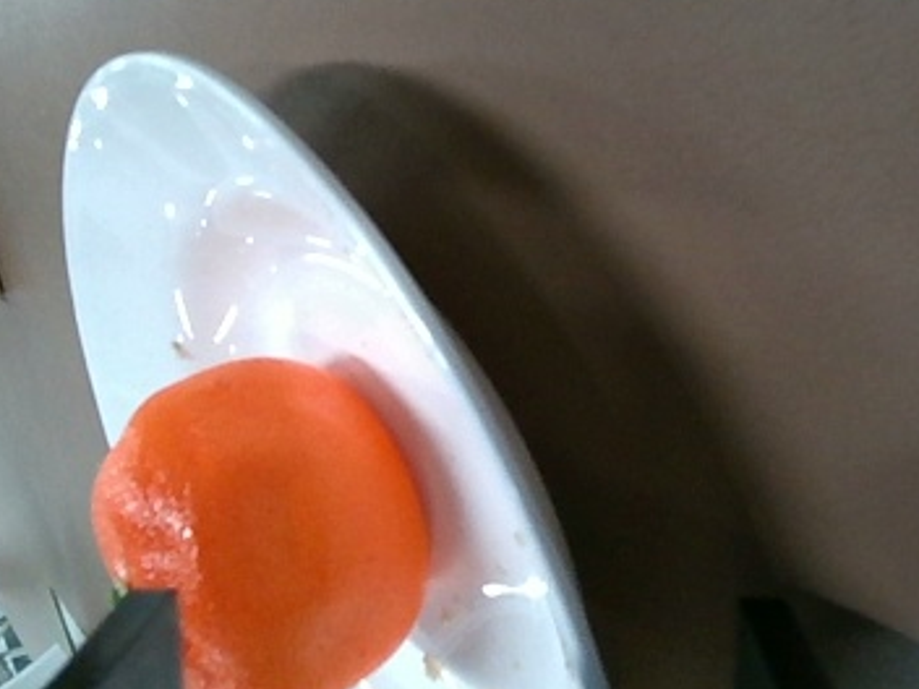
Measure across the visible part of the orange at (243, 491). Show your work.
Physical span ≈ 6.8 cm
Endpoints: (176, 384), (360, 678)
Span in the image = √((360 - 176)² + (678 - 384)²) = 347 px
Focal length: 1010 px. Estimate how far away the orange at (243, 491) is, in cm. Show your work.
Distance from the camera = focal length × physical span / span in the image = 1010 × 6.8 / 347 = 19.8 cm
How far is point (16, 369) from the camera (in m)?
0.595
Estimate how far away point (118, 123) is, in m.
0.219
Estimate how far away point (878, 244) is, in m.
0.111
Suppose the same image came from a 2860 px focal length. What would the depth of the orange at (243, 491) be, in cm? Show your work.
Distance from the camera = focal length × physical span / span in the image = 2860 × 6.8 / 347 = 56.0 cm
